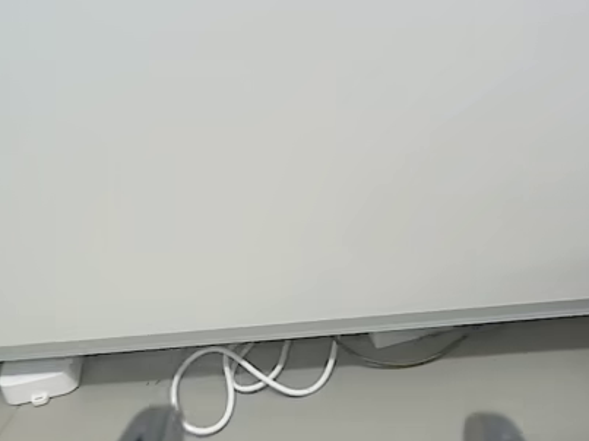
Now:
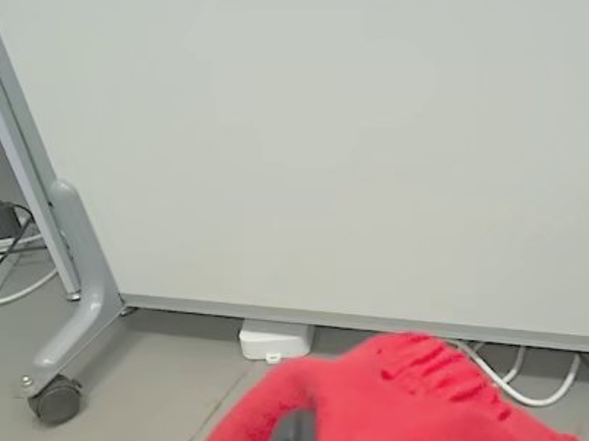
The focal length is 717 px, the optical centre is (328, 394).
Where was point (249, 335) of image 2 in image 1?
[9, 379]
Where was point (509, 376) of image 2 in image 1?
[274, 372]
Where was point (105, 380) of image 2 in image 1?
out of view
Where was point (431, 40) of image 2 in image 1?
[112, 50]
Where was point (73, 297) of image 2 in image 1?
out of view
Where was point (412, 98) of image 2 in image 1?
[109, 110]
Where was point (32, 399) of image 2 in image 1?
out of view
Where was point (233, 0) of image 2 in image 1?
out of view
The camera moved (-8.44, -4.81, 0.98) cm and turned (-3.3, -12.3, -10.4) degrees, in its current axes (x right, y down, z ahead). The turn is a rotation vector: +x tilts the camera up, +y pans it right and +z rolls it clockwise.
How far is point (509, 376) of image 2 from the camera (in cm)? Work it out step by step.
In image 1: (274, 372)
Lens distortion: small
Without the rotation = (274, 372) rotated by (3.3, 12.3, 10.4) degrees = (437, 335)
Shift in x = 437 - 509 = -72 px
Pixels from centre = 437 - 328 = 109 px
Depth = (focal length * move right - pixels from centre * move ahead) / shift = (717 * (-8.44) - 109 * 0.98) / (-72) = (-6051.48 - 106.82) / (-72) = -6158.3 / (-72) = 85.5 cm
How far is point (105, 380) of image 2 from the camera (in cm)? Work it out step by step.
In image 1: out of view, so can't triangulate
Estimated depth: about 96.7 cm
